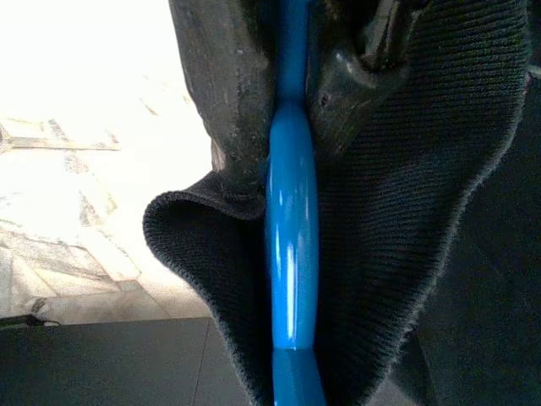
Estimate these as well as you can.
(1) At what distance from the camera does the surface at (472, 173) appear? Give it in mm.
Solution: 73
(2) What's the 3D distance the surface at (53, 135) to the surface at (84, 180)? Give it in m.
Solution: 0.152
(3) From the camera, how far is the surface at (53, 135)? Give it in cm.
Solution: 90.8
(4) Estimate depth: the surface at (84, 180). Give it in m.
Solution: 1.002
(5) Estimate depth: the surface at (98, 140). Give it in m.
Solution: 0.910
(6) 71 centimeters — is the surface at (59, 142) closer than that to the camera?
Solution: no
